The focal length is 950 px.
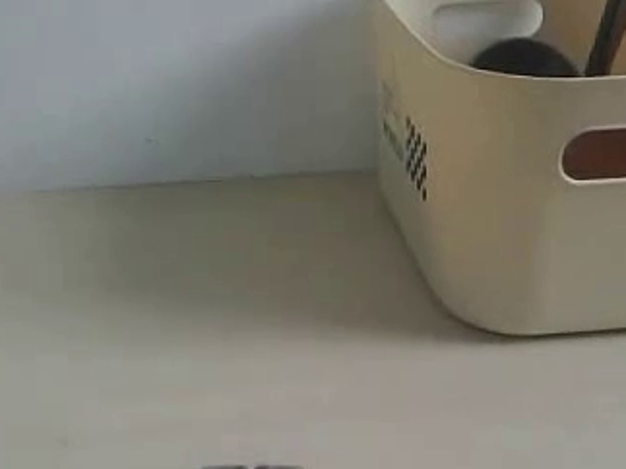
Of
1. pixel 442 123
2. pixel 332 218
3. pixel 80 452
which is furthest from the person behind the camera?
pixel 332 218

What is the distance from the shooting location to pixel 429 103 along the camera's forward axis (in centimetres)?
49.9

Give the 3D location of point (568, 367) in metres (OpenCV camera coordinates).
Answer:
(0.127, 0.067, 0.485)

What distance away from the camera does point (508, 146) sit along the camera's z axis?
45.1 cm

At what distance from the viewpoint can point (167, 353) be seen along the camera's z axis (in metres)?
0.495

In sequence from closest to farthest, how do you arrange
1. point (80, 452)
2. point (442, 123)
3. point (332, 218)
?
point (80, 452) → point (442, 123) → point (332, 218)

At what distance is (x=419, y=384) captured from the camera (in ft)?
1.545

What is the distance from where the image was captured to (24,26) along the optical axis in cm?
62.6

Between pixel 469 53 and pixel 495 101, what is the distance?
0.252 metres

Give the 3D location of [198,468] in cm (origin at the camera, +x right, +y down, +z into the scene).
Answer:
(-5.0, 10.3, 41.5)

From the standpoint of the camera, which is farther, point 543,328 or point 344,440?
point 543,328

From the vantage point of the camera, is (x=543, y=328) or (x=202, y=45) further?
(x=202, y=45)

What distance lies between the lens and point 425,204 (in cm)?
53.4

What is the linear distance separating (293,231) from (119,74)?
16.3cm

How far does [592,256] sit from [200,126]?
1.004ft

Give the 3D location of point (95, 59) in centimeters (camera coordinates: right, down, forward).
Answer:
(-14.6, -11.8, 64.2)

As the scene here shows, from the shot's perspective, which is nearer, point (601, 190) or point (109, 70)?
point (601, 190)

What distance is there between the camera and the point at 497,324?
0.501m

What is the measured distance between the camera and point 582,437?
1.428 feet

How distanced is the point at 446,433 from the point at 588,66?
0.288 metres

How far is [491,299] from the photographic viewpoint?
0.495m

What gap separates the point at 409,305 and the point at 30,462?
0.226 m

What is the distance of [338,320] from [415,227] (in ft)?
0.261
